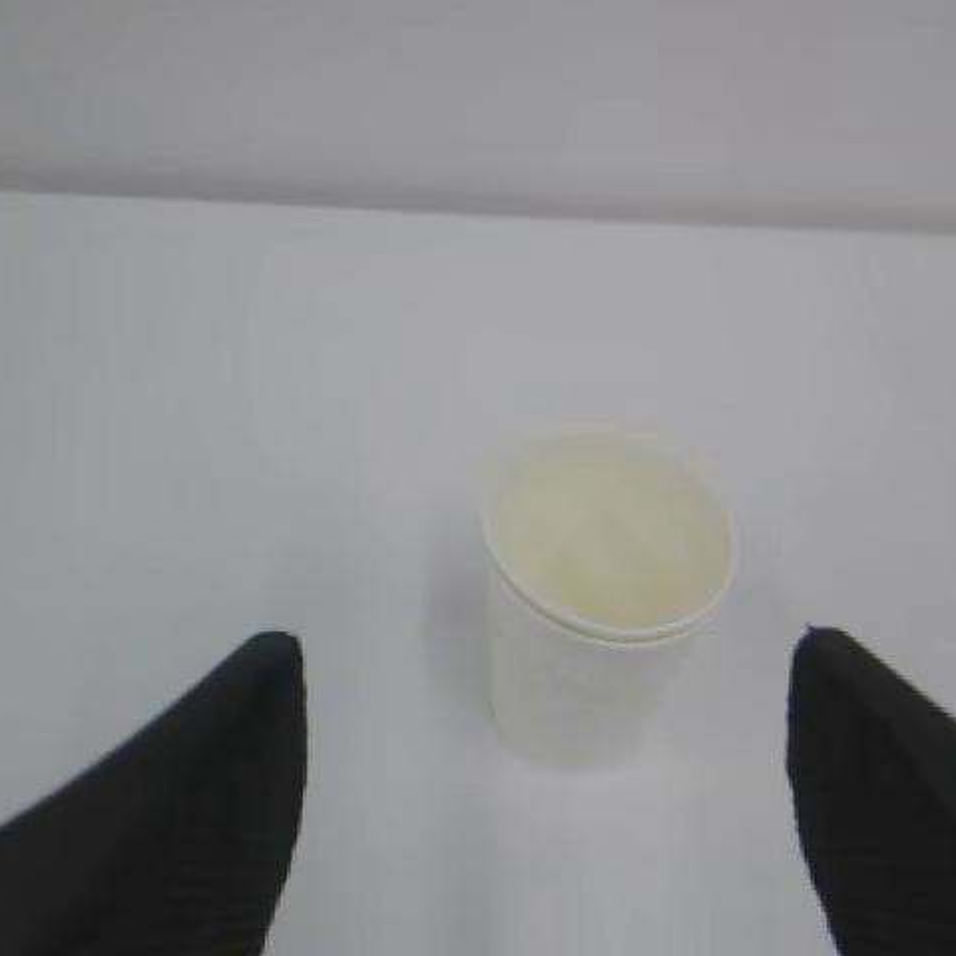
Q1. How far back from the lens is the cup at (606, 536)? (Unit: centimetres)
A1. 29.7

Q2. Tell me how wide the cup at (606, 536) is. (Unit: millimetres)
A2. 61

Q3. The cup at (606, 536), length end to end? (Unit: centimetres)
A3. 10.2

